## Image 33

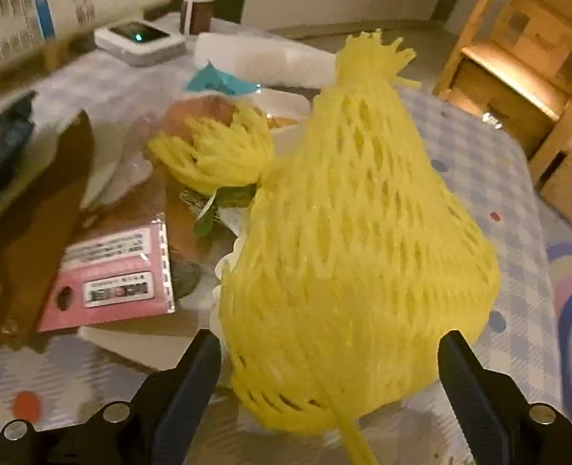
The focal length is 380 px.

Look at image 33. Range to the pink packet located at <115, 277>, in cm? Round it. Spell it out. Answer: Thirteen centimetres.
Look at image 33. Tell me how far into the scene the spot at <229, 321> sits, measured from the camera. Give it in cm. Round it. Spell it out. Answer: Eleven centimetres.
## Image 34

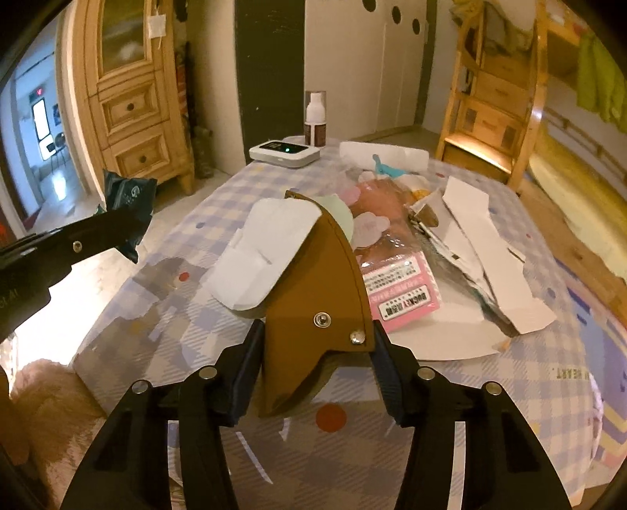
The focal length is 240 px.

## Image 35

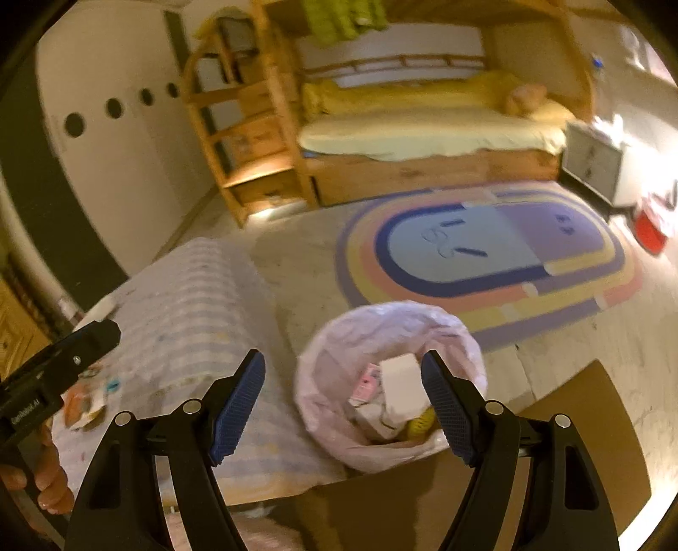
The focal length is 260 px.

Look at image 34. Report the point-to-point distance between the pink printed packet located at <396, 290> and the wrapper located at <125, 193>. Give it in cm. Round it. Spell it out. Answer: Sixteen centimetres.
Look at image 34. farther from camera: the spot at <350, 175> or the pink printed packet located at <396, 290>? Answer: The spot at <350, 175>.
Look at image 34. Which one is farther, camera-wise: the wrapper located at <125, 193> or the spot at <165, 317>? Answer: The spot at <165, 317>.
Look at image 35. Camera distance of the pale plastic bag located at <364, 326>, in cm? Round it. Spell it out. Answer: Forty-six centimetres.
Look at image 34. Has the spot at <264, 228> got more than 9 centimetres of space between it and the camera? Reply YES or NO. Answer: YES.
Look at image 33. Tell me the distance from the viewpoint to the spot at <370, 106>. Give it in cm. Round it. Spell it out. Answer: Thirteen centimetres.
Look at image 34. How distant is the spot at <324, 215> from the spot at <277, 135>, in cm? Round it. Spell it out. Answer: One hundred eleven centimetres.
